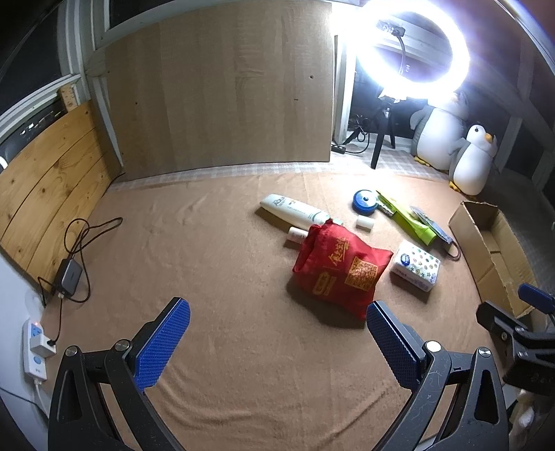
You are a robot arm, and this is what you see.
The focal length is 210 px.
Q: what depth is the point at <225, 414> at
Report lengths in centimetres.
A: 17.2 centimetres.
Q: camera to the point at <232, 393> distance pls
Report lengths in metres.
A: 0.191 metres.
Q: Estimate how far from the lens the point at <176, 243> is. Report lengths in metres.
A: 0.332 metres.
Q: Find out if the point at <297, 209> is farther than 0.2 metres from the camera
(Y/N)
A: Y.
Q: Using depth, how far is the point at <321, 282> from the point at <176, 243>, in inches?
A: 9.6 inches.
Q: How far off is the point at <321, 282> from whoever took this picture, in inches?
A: 9.9 inches.
